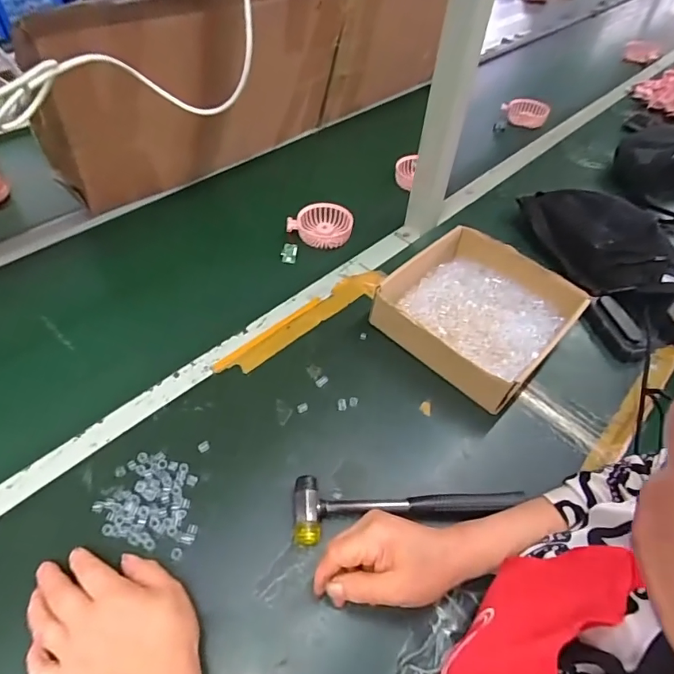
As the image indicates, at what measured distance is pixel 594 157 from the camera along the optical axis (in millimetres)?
924

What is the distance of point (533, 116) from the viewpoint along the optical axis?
1.021 m

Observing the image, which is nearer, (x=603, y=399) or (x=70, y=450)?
(x=70, y=450)

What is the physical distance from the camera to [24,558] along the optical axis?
0.416m

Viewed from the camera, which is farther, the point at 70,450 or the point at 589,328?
the point at 589,328

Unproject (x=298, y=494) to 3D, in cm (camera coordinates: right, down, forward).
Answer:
(-3.8, 15.5, 45.1)

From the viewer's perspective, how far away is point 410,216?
74.9cm

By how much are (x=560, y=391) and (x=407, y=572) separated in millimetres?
313

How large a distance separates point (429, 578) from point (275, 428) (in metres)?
0.224

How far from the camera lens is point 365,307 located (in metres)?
0.638

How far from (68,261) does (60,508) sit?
0.389 m

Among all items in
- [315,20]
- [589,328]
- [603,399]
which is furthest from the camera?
[315,20]

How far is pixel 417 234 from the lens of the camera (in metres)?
0.750

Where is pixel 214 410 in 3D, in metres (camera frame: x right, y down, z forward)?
(-0.139, 0.084, 0.523)

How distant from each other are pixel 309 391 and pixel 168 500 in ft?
0.617

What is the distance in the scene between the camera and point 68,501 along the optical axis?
0.447 m

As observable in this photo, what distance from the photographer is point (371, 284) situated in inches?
25.94

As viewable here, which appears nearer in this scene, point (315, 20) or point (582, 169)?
point (315, 20)

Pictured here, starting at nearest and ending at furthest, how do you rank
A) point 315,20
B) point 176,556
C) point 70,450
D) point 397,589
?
1. point 397,589
2. point 176,556
3. point 70,450
4. point 315,20

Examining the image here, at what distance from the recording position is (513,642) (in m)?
0.271

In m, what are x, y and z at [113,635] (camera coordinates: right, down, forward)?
(-0.168, 0.224, 0.345)

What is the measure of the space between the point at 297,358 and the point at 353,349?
0.243 ft

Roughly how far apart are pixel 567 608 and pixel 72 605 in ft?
1.192
